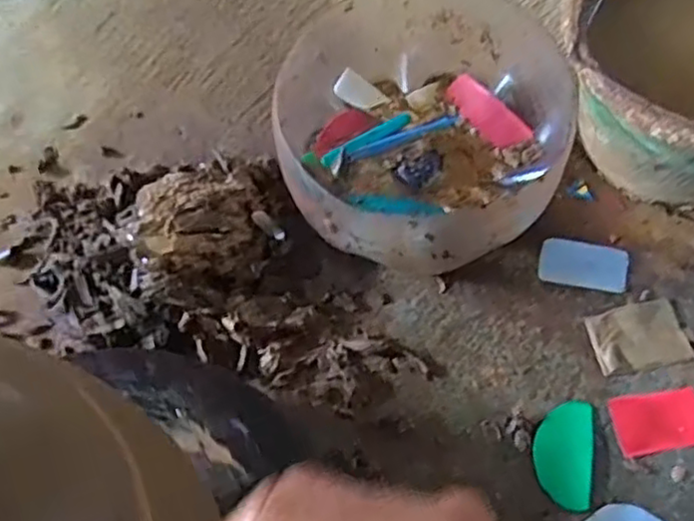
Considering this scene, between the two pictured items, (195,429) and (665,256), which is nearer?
(195,429)

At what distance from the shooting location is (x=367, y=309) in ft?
1.98

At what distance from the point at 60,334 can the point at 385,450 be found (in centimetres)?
30.5

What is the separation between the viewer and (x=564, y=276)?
60.4 cm

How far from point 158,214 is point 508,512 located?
375 millimetres

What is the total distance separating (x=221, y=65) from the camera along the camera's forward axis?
28.65 inches

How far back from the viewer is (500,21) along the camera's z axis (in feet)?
2.01

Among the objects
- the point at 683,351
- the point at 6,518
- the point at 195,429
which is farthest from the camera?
the point at 683,351

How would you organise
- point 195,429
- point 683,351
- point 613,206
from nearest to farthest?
point 195,429 → point 683,351 → point 613,206

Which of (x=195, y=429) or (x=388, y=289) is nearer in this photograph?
(x=195, y=429)

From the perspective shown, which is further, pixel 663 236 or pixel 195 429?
pixel 663 236

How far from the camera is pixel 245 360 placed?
22.98 inches

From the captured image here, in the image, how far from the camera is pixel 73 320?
605 mm

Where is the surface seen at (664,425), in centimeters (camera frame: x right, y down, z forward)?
(25.7, 13.3, 54.7)

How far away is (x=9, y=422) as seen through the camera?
232 mm

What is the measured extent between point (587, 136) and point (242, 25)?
0.39m

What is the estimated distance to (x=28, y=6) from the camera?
30.10 inches

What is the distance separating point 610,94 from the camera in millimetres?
494

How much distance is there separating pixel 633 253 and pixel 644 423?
0.15 metres

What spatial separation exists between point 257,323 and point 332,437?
11.5cm

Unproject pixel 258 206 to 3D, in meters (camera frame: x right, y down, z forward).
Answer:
(-0.080, -0.049, 0.616)

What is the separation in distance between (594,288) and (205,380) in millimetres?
344

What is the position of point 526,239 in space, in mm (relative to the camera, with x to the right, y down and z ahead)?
(163, -19, 614)
